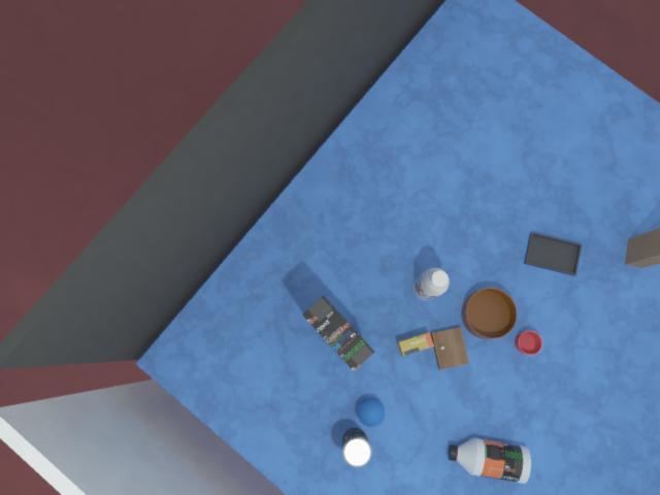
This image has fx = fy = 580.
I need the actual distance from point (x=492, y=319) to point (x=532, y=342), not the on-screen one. 10 cm
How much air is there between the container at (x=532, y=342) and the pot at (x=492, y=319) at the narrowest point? 2 cm
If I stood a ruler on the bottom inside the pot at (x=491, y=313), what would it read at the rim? 4 cm
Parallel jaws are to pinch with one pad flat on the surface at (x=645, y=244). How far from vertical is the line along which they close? 90 deg
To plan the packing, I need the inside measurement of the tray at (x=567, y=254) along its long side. 10 cm
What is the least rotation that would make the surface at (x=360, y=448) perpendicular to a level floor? 90 deg
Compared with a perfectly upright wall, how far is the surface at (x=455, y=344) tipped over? 90 deg
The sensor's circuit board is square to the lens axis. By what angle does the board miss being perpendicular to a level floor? 80 deg
